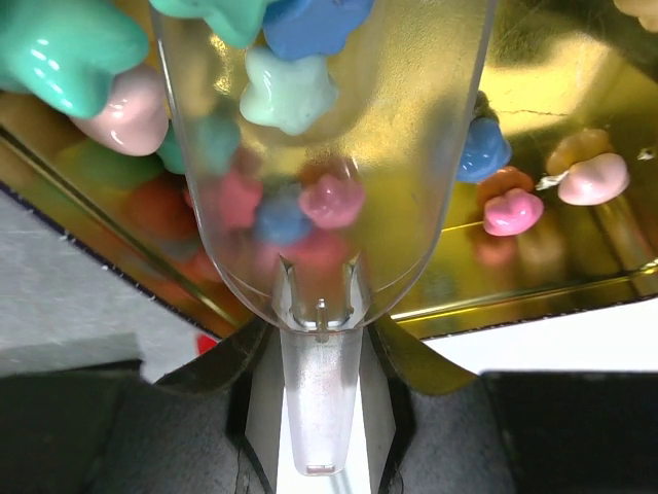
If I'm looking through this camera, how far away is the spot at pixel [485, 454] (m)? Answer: 0.035 m
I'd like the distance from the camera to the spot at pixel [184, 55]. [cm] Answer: 7.5 cm
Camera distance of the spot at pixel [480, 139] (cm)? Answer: 12.3 cm
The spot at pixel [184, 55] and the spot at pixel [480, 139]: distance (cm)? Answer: 8.9 cm
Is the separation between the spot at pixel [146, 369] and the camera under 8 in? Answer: no
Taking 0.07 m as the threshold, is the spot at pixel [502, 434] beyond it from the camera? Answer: no
